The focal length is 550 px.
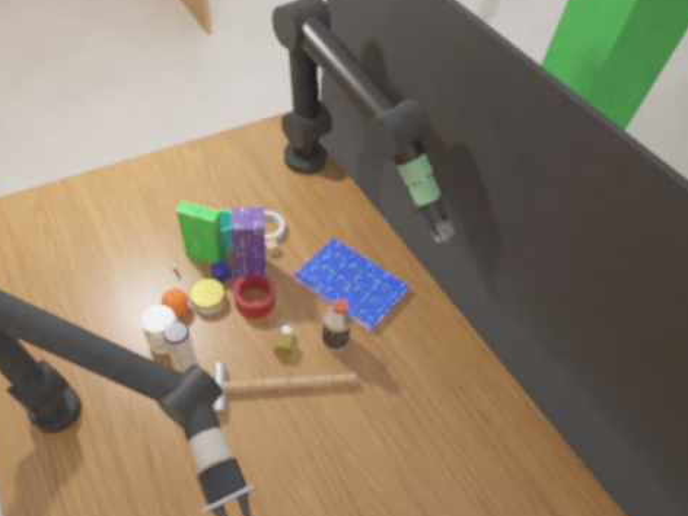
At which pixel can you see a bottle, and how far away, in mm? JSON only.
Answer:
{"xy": [337, 327], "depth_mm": 1193}

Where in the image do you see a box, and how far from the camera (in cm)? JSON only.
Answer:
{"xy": [201, 232], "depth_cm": 131.3}

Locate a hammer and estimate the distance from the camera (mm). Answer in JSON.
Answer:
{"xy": [274, 384], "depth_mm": 1183}

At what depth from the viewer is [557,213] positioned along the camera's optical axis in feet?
3.712

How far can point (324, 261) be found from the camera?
141.3 cm

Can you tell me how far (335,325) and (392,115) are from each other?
1.532 feet

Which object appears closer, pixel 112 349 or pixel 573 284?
pixel 112 349

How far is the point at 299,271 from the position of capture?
4.543 feet

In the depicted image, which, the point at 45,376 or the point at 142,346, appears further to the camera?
the point at 142,346

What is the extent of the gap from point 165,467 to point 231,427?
0.494ft

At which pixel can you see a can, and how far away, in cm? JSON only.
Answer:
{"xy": [180, 346], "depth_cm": 111.3}

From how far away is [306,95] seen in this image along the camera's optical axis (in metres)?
1.474

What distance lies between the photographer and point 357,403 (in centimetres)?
120.0

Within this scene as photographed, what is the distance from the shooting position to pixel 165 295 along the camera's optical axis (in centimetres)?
126.3

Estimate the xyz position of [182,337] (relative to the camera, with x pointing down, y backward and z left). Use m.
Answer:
(0.163, -1.110, 0.330)

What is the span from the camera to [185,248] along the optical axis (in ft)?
4.536

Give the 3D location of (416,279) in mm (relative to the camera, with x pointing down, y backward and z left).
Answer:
(55, -1432, -184)

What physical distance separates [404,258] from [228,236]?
0.462 meters

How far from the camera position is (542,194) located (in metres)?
1.148

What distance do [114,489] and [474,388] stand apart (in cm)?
78.9
